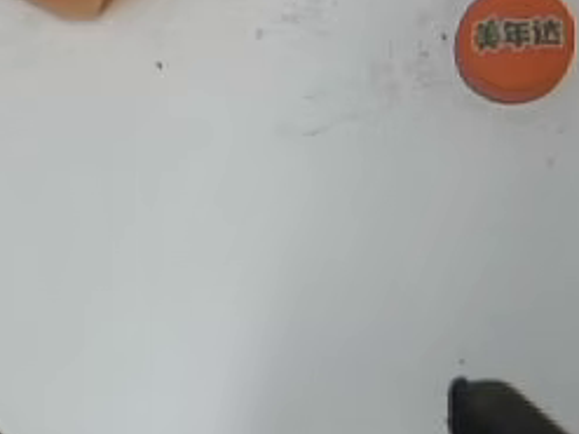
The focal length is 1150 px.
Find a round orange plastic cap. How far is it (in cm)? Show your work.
Location: (512, 48)
Opposite edges: (455, 44), (573, 44)
Apparent span = 573 - 455 = 118 px
Actual span ~ 2.8 cm
Depth = focal length * actual span / apparent span = 1150 * 2.8 / 118 = 27.3 cm
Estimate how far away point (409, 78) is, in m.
0.30
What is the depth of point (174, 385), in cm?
30.6
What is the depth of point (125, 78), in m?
0.32
